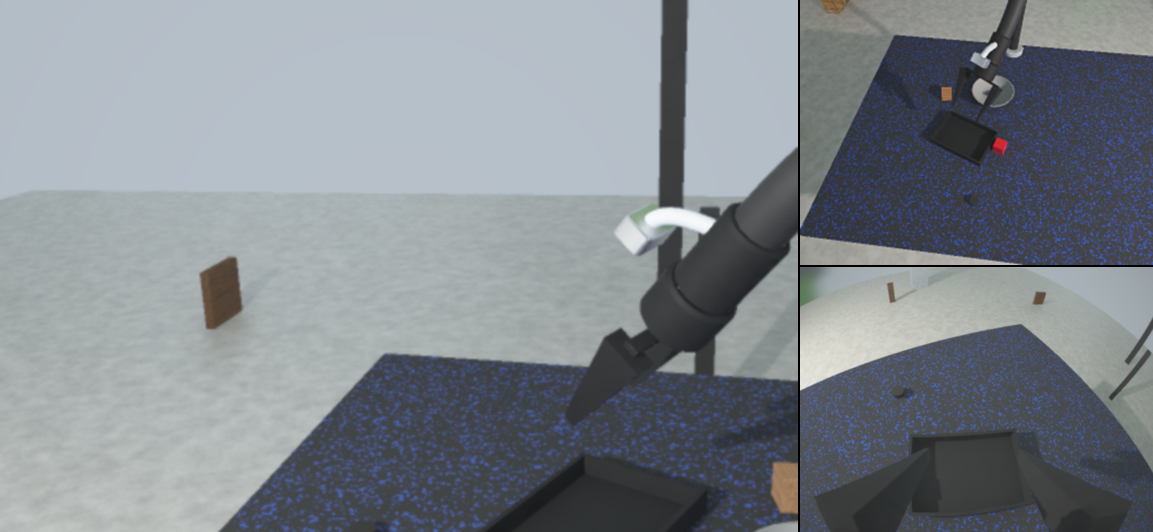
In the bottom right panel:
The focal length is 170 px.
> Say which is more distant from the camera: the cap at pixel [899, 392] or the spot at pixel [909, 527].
The cap at pixel [899, 392] is more distant.
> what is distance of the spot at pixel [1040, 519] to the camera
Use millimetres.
That's 239 mm.
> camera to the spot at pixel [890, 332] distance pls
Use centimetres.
The spot at pixel [890, 332] sits about 149 cm away.
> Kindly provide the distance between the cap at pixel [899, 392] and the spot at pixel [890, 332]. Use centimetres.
Close to 149 cm.
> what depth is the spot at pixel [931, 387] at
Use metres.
About 0.38 m from the camera.
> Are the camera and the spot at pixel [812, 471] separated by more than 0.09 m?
Yes.
